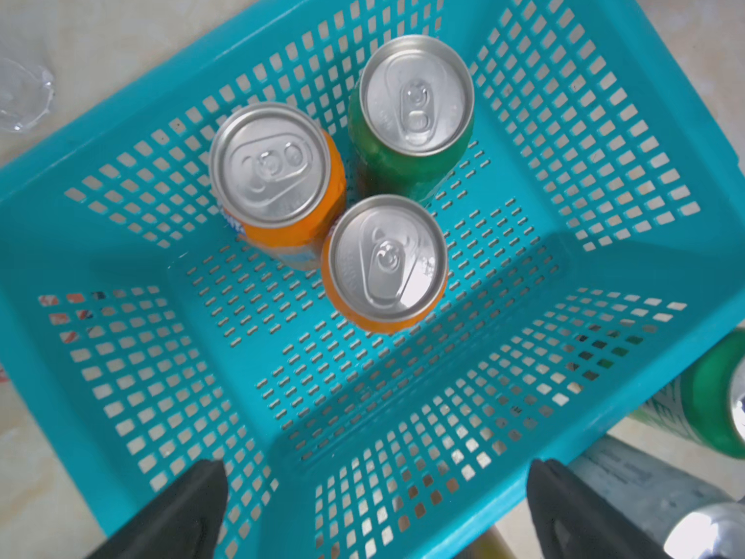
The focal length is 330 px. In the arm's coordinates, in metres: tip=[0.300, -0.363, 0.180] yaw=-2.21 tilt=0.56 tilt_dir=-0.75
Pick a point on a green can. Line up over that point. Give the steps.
Green can: at (412, 97)
Spot straight below the gripper: (353, 371)
Gap right in the image: about 0.025 m
Gap up in the image: about 0.136 m
Image right, in the arm's axes = (cos(yaw), sin(yaw)) = (cos(-2.21), sin(-2.21)) = (-0.597, -0.803)
Image up, in the arm's axes = (-sin(yaw), cos(yaw)) = (0.803, -0.597)
Move = gap right * image right + gap up * image up = 0.025 * (-0.597, -0.803) + 0.136 * (0.803, -0.597) = (0.094, -0.101) m
Target = tip + move = (0.300, -0.363) + (0.094, -0.101) = (0.394, -0.464) m
Length of the move = sqrt(0.094^2 + (-0.101)^2) = 0.138 m
Already lined up (within 0.02 m)? 0.138 >= 0.02, so no
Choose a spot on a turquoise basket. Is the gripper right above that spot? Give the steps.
Turquoise basket: at (177, 352)
Spot straight below the gripper: (353, 371)
Gap right in the image: about -0.122 m
Gap up in the image: about 0.018 m
Image right, in the arm's axes = (cos(yaw), sin(yaw)) = (cos(-2.21), sin(-2.21)) = (-0.597, -0.803)
Image up, in the arm's axes = (-sin(yaw), cos(yaw)) = (0.803, -0.597)
Move = gap right * image right + gap up * image up = -0.122 * (-0.597, -0.803) + 0.018 * (0.803, -0.597) = (0.087, 0.087) m
Target = tip + move = (0.300, -0.363) + (0.087, 0.087) = (0.387, -0.276) m
Length of the move = sqrt(0.087^2 + 0.087^2) = 0.123 m
Lined up (within 0.02 m)? 0.123 >= 0.02, so no
